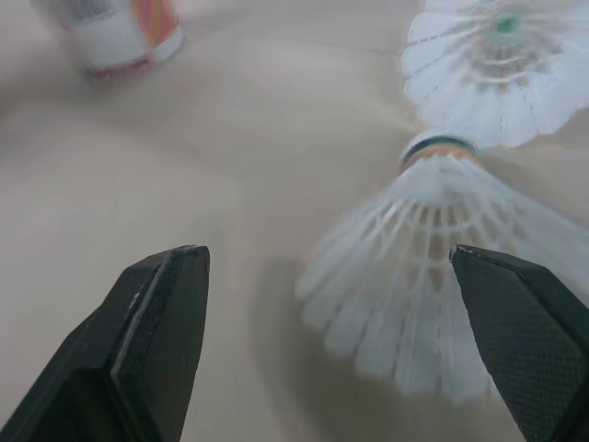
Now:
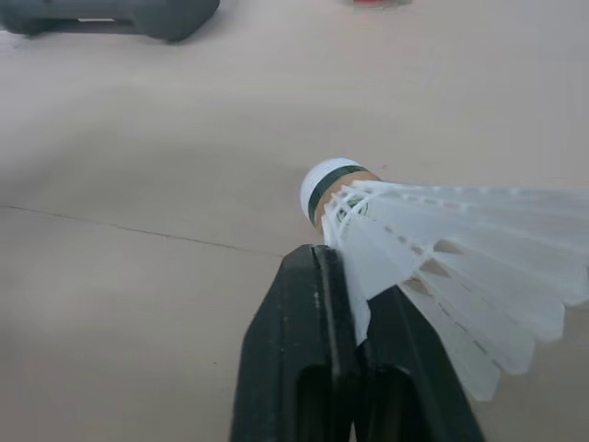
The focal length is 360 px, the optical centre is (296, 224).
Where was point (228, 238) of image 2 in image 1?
[373, 49]
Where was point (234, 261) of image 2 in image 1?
[378, 60]
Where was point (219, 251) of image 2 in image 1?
[367, 56]
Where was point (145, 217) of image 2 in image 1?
[309, 39]
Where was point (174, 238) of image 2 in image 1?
[332, 50]
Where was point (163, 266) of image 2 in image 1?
[326, 63]
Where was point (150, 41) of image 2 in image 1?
out of view
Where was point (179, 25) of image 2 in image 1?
out of view
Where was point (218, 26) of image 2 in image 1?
out of view
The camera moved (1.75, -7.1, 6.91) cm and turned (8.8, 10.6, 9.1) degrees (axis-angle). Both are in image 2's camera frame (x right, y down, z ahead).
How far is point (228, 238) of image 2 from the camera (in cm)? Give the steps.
Match in image 1: (373, 49)
Lens distortion: small
Corrected for the turn = (373, 49) rotated by (-8.8, -10.6, -9.1) degrees = (281, 111)
Parallax in y = 111 - 238 = -127 px
Pixels from centre = 111 - 224 = -113 px
Depth = (focal length * move down - pixels from centre * move ahead) / parallax = (360 * (-7.1) - (-113) * 6.91) / (-127) = (-2556 - (-780.83)) / (-127) = -1775.17 / (-127) = 14.0 cm
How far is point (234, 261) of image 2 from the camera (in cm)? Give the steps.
Match in image 1: (378, 60)
Lens distortion: small
Corrected for the turn = (378, 60) rotated by (-8.8, -10.6, -9.1) degrees = (287, 120)
Parallax in y = 120 - 261 = -141 px
Pixels from centre = 120 - 224 = -104 px
Depth = (focal length * move down - pixels from centre * move ahead) / parallax = (360 * (-7.1) - (-104) * 6.91) / (-141) = (-2556 - (-718.64)) / (-141) = -1837.36 / (-141) = 13.0 cm
